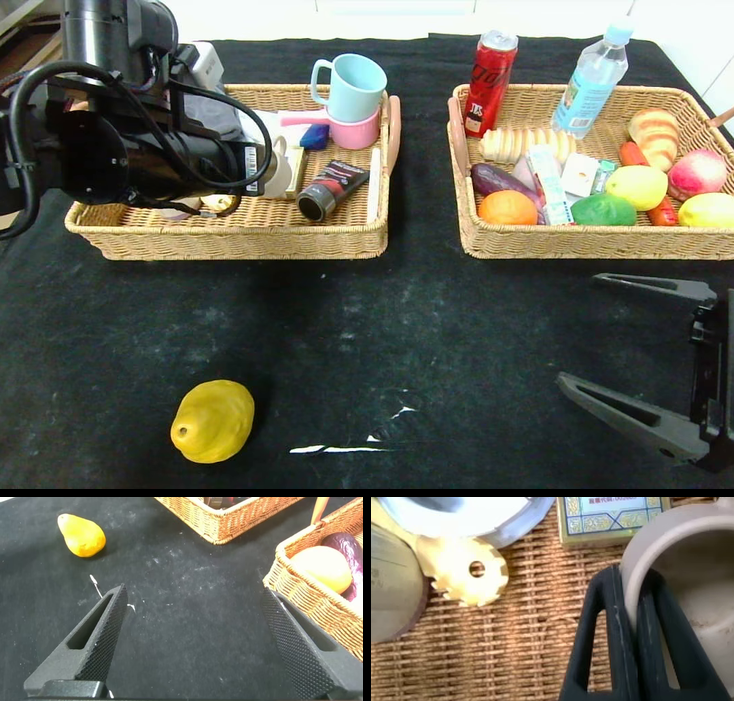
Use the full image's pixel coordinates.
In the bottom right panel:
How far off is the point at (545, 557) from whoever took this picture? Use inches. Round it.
9 in
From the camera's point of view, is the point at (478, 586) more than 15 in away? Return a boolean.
false
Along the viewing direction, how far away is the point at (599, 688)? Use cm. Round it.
21 cm
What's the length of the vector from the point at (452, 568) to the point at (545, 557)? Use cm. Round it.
5 cm
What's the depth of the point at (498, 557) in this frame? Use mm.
206 mm
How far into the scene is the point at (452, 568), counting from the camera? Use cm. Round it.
21 cm
